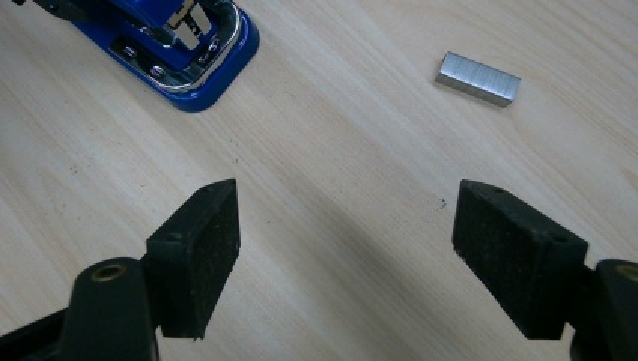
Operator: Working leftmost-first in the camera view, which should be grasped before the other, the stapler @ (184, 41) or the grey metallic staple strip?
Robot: the stapler
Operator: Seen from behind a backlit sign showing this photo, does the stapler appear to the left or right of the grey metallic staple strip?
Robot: right
